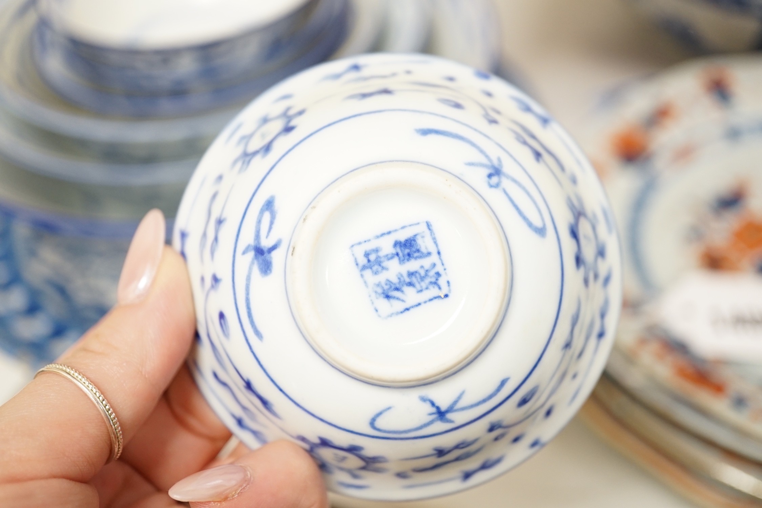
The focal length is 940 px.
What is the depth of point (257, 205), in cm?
20.8
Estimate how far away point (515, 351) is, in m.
0.204
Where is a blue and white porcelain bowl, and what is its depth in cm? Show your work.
Position in the image: (398, 272)
Edges: (240, 114), (554, 434)
Size in pixels = sqrt((554 - 240)^2 + (434 - 114)^2) = 448 px
Real size ≈ 9.9 cm
Depth = focal length * real size / size in pixels = 940 * 9.9 / 448 = 20.8 cm
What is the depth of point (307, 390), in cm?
20.3
